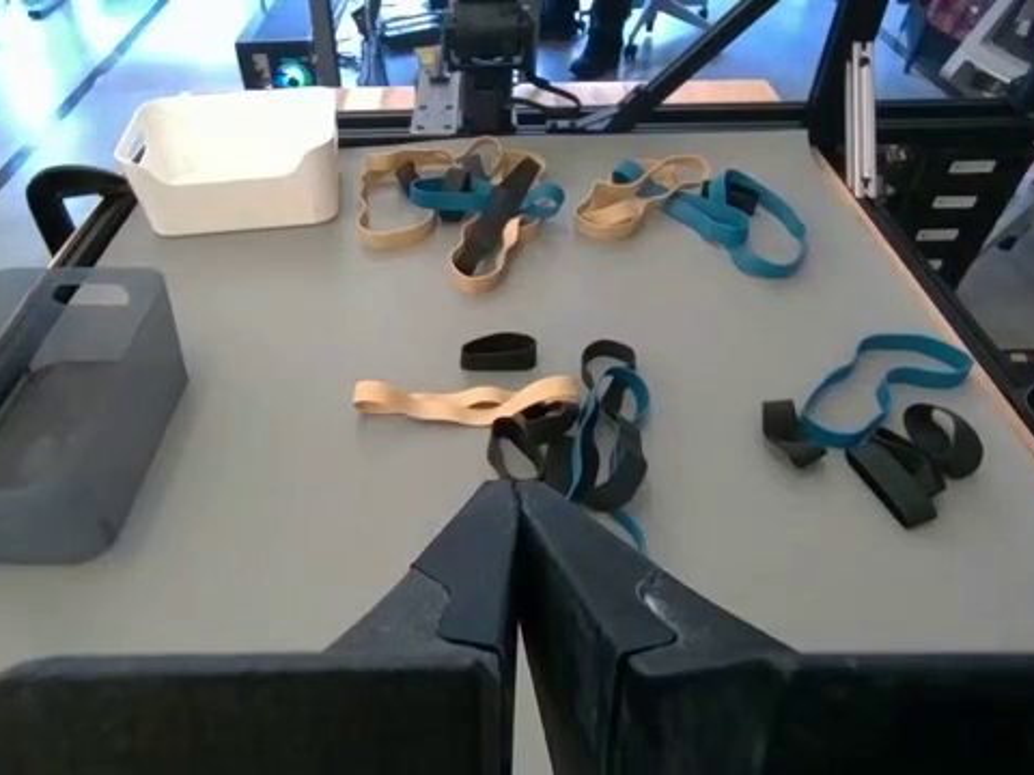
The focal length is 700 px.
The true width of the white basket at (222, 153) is 0.184 meters.
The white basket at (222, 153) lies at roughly 0.740 meters from the camera.
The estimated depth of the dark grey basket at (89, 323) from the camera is 0.509 meters.
